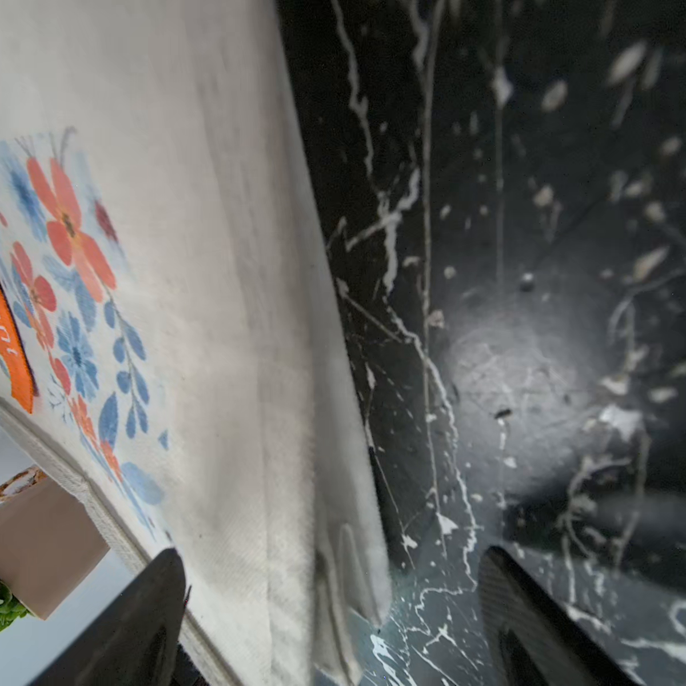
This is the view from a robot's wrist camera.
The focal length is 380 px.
The left/right displacement of the cloth seen at (92, 201) relative to the tool tip is 6.7 cm left.
Along where the gripper points, the separation between its tips and the cloth seen at (92, 201) is 4.7 cm.
